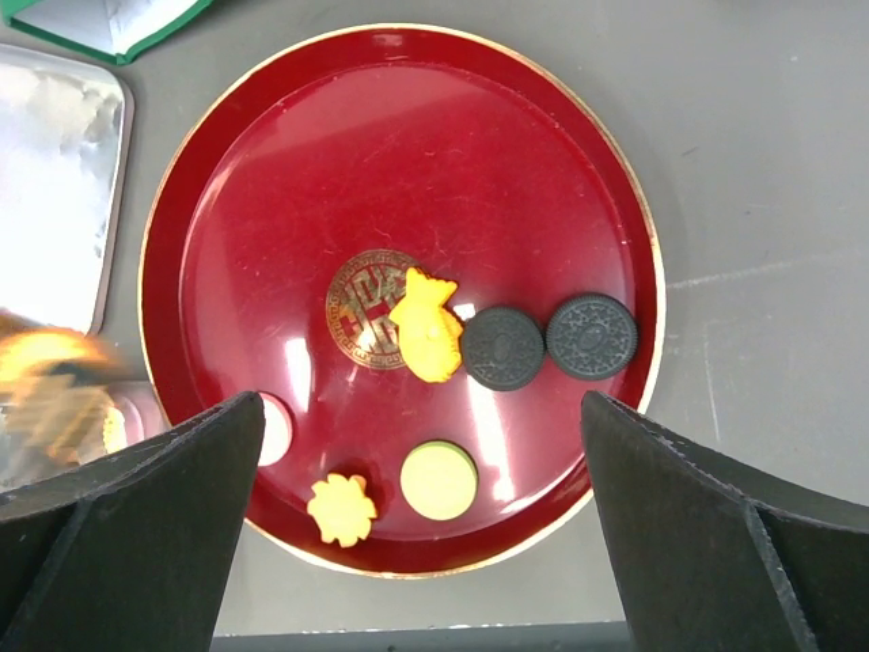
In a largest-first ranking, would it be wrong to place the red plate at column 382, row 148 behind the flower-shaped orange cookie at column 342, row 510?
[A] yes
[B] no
A
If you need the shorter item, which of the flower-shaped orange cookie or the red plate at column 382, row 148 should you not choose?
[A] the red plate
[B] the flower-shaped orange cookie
A
